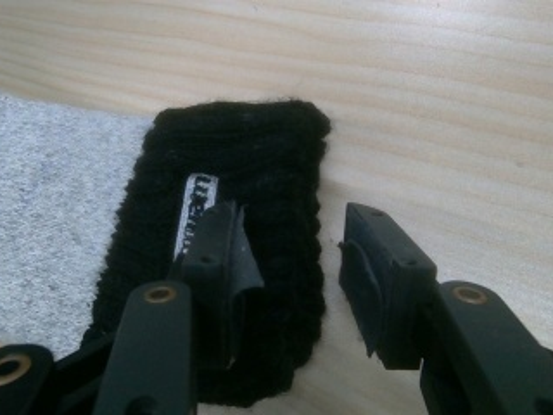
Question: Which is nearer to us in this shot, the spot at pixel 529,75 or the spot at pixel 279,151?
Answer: spot at pixel 279,151

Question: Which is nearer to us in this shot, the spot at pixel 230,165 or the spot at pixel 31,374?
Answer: spot at pixel 31,374

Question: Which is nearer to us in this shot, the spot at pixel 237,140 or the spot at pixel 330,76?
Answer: spot at pixel 237,140

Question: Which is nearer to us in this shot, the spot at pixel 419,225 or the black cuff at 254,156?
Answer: black cuff at 254,156

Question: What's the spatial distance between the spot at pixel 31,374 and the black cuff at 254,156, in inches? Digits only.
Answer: 2.7

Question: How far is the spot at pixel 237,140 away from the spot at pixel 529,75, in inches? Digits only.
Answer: 4.3

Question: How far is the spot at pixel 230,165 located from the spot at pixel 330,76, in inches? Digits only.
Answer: 3.0

